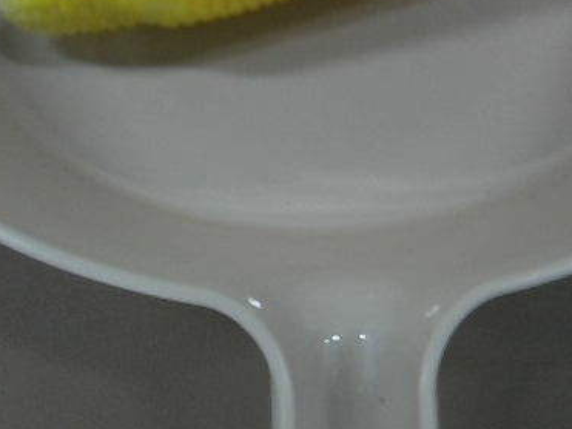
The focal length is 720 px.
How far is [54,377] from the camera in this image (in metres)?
0.20

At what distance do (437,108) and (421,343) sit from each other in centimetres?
6.5

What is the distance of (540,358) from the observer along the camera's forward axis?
0.20 metres

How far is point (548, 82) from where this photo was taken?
0.19 metres

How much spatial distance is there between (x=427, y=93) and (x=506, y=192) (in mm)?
33

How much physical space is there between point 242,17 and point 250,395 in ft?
0.33

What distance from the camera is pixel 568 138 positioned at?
18.7cm

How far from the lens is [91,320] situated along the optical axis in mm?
196

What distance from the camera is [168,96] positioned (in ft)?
0.62

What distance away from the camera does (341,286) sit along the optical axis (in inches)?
6.33

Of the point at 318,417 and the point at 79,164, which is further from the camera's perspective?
the point at 79,164

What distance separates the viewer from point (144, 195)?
186 mm

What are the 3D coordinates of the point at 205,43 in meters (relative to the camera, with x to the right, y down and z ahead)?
(-0.021, -0.044, 0.188)

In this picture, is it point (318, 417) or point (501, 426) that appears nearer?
point (318, 417)

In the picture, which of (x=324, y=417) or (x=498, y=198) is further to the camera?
(x=498, y=198)

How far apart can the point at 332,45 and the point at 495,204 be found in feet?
0.19

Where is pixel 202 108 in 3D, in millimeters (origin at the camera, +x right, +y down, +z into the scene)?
(-21, -27, 188)

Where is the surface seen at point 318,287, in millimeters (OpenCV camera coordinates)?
(7, 16, 160)

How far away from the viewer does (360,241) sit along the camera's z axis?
0.18m

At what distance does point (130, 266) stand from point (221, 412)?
0.217 ft
